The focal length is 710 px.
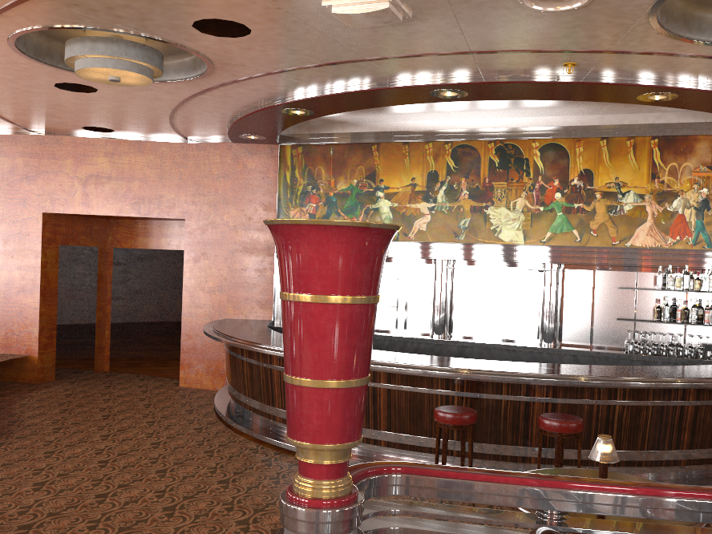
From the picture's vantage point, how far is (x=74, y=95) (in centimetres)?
785

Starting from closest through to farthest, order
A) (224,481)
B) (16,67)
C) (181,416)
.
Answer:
(224,481)
(16,67)
(181,416)

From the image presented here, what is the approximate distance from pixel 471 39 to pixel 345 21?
1.03 metres

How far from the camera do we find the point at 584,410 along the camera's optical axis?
19.8 feet

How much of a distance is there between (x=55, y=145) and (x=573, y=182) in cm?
718

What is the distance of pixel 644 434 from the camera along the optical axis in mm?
6095

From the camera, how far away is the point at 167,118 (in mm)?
8884

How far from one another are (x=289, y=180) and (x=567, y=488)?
8.38m

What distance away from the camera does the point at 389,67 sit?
615cm

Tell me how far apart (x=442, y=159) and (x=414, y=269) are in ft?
4.99

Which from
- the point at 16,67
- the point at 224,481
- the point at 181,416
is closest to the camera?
the point at 224,481

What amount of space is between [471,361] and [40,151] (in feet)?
23.5

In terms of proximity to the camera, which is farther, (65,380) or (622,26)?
(65,380)

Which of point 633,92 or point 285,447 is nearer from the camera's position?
point 633,92

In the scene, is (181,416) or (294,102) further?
(181,416)

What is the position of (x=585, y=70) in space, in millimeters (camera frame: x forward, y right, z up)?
(5933, 1928, 1652)

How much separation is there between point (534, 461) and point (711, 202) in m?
4.03

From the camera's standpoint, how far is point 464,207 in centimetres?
918

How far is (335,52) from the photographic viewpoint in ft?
18.9

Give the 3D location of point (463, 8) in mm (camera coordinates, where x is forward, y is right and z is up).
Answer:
(4653, 701, 1691)

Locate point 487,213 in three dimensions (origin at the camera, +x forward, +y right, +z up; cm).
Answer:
(907, 168, 68)

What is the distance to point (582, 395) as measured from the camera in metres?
6.03

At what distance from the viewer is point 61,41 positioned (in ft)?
21.5
